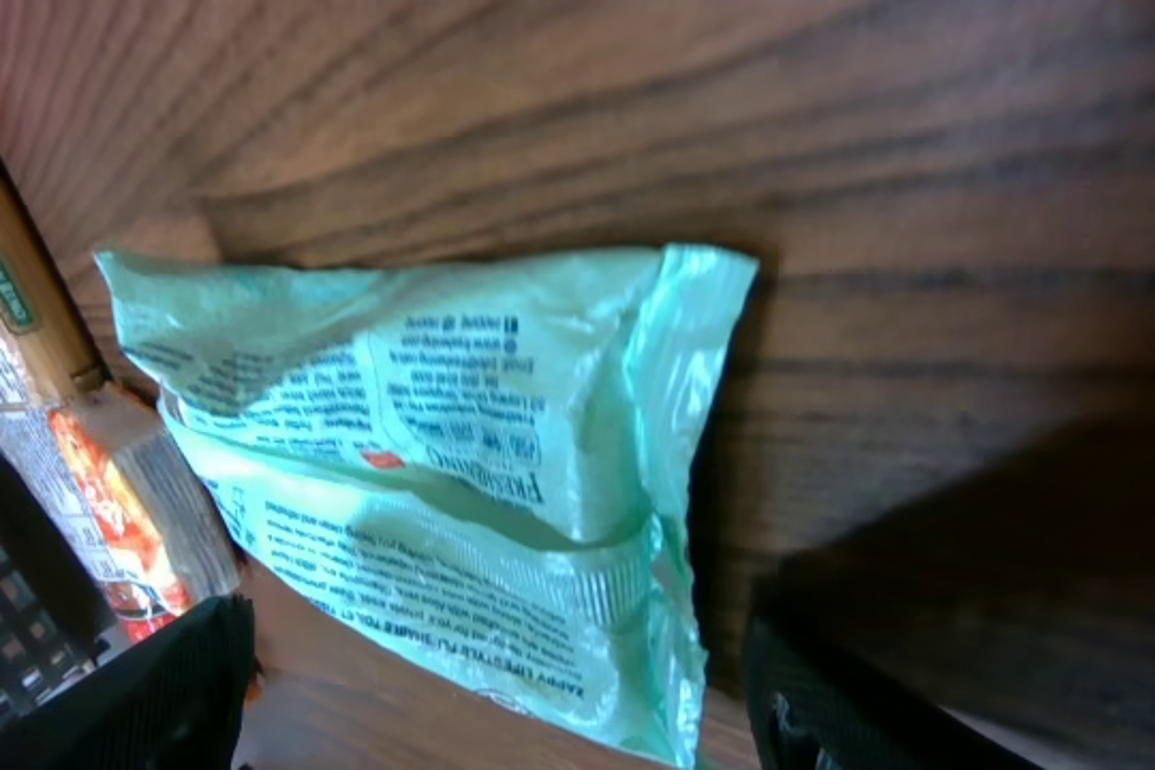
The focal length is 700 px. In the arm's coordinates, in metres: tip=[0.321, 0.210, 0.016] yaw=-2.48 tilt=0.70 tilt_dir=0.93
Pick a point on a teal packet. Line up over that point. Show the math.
Teal packet: at (435, 418)
Spot straight below the gripper: (509, 623)
Gap right in the picture ≈ -0.014 m
Gap up in the picture ≈ 0.027 m
Picture right, in the arm's axes = (cos(yaw), sin(yaw)) = (cos(-2.48), sin(-2.48)) = (-0.789, -0.614)
Picture up, in the arm's axes = (-sin(yaw), cos(yaw)) = (0.614, -0.789)
Move = gap right × picture right + gap up × picture up = -0.014 × (-0.789, -0.614) + 0.027 × (0.614, -0.789) = (0.028, -0.013) m
Target = tip + move = (0.321, 0.210) + (0.028, -0.013) = (0.349, 0.197) m
Length of the move = √(0.028² + (-0.013)²) = 0.031 m
Lined up before moving (within 0.02 m)? 0.031 ≥ 0.02, so no
